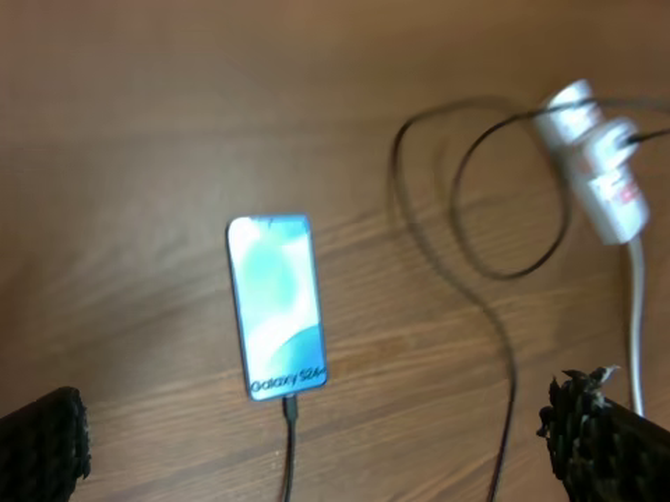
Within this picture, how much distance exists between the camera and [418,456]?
1.538 ft

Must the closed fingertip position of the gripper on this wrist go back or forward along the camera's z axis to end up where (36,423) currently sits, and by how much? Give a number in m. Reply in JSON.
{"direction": "back", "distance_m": 0.022}

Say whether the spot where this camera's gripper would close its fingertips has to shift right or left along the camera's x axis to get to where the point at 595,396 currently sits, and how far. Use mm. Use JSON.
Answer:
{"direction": "right", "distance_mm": 55}

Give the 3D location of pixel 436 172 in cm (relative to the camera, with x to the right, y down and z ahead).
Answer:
(10.7, -8.4, 49.4)

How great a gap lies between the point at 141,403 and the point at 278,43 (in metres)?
0.341

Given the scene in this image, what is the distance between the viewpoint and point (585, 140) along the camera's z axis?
533 mm

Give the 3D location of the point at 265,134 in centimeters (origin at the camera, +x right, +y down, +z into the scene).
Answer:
(-6.4, -10.7, 41.3)

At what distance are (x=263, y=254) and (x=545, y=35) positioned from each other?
0.459 m

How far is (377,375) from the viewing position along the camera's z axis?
45.2cm

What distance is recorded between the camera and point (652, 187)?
0.657 m

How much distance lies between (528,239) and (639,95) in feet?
0.986

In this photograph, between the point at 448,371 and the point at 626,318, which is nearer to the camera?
the point at 448,371

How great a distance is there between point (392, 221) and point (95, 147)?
28.1 centimetres

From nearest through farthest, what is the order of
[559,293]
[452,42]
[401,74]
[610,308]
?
1. [401,74]
2. [452,42]
3. [559,293]
4. [610,308]

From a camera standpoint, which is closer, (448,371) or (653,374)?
(448,371)

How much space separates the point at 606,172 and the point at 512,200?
0.108 metres

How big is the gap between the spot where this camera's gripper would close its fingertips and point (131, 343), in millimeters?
306

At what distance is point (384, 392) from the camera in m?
0.455

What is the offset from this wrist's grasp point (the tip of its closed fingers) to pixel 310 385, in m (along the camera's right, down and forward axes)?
(-0.016, 0.089, 0.317)

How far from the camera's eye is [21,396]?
31.9 cm

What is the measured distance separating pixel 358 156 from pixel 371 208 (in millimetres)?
53

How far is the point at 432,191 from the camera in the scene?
1.611 feet

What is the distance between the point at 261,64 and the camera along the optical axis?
0.414 m

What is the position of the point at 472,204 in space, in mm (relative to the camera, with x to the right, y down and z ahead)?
(152, -52, 514)

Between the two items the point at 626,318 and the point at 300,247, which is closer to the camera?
the point at 300,247

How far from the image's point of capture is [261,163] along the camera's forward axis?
40.9cm

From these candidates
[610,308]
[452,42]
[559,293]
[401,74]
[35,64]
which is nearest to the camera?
[35,64]
